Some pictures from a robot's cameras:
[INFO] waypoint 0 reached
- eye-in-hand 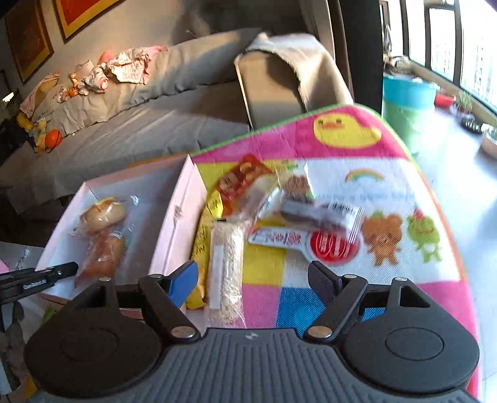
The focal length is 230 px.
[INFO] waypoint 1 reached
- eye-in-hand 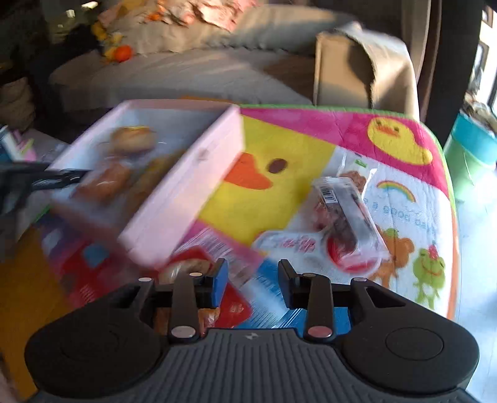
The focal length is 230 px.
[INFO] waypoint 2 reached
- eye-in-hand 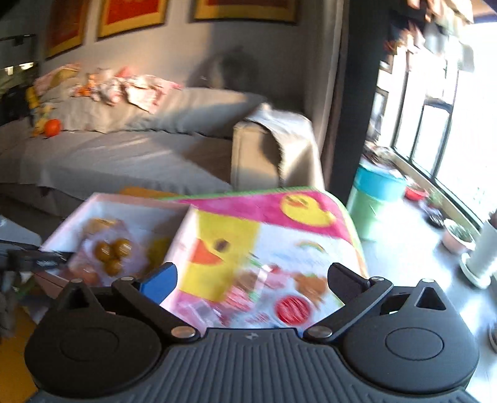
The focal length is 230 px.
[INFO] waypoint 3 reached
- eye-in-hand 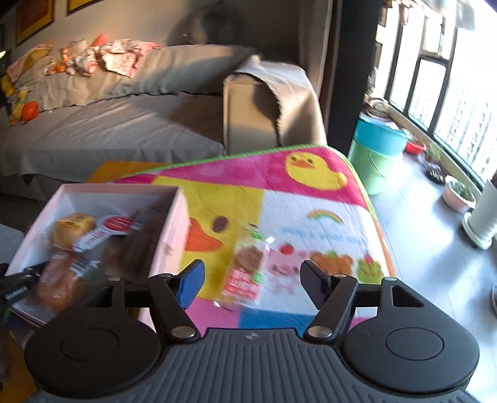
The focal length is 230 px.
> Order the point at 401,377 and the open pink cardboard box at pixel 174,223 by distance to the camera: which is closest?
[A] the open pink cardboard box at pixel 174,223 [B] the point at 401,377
[B] the point at 401,377
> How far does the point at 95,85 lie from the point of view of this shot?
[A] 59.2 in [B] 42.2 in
[B] 42.2 in
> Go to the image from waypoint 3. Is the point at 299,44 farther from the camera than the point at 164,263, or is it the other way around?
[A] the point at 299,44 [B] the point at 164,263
[A] the point at 299,44
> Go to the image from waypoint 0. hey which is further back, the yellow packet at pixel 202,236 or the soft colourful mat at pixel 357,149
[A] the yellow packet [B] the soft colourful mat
[B] the soft colourful mat
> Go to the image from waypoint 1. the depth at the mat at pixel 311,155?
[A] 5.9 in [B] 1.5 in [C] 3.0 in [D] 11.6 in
[D] 11.6 in
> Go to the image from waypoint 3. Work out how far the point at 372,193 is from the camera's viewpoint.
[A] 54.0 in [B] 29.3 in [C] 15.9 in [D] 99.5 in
[A] 54.0 in
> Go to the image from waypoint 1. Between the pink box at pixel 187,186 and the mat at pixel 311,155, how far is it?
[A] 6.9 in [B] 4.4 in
[A] 6.9 in
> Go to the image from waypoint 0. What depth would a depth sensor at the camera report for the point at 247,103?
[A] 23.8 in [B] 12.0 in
[A] 23.8 in
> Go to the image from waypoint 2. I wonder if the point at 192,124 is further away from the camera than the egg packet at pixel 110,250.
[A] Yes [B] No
[A] Yes
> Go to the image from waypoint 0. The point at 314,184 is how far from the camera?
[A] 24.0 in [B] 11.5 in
[B] 11.5 in
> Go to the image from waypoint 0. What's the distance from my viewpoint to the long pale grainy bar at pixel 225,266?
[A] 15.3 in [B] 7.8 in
[B] 7.8 in
